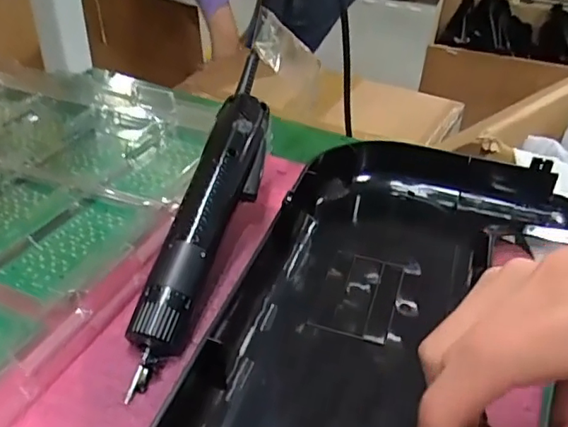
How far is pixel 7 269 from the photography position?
370 millimetres

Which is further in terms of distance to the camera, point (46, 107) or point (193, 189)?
point (46, 107)

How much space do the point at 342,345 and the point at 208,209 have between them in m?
0.120

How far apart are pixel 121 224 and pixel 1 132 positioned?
190 millimetres

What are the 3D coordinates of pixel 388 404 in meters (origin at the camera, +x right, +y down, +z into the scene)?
(0.058, 0.106, 0.311)

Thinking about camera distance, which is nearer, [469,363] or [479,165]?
[469,363]

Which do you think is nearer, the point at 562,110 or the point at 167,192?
the point at 167,192

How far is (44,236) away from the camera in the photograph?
0.401 metres

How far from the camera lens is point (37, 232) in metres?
0.404

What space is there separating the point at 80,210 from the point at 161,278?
0.128m

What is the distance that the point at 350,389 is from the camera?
0.317m

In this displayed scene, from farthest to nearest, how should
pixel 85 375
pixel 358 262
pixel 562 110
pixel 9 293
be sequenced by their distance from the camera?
pixel 562 110 > pixel 358 262 > pixel 9 293 > pixel 85 375

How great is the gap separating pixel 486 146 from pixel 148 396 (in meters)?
0.399

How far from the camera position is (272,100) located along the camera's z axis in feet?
3.680

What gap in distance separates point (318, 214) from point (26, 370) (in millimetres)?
227

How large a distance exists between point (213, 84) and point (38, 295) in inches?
38.10

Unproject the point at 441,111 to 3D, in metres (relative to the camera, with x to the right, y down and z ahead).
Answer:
(0.334, -0.216, 1.187)

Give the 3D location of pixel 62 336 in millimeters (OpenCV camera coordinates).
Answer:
(-129, 72, 328)

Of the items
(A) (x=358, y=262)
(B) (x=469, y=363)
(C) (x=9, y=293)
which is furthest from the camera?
(A) (x=358, y=262)

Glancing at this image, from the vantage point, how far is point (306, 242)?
0.410m

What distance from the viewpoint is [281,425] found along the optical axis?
11.52 inches

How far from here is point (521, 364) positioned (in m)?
0.173

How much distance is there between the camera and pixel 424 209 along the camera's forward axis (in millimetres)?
454
